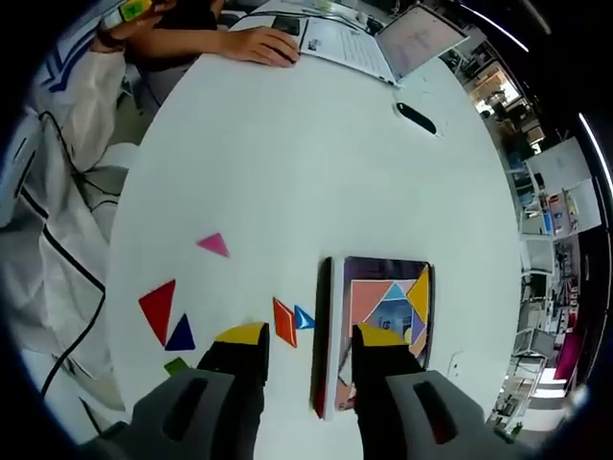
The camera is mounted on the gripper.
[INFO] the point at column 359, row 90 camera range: 0.329 m
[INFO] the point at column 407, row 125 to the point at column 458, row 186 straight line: 0.177 m
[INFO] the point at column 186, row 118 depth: 0.217 m
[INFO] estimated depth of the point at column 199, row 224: 0.201 m
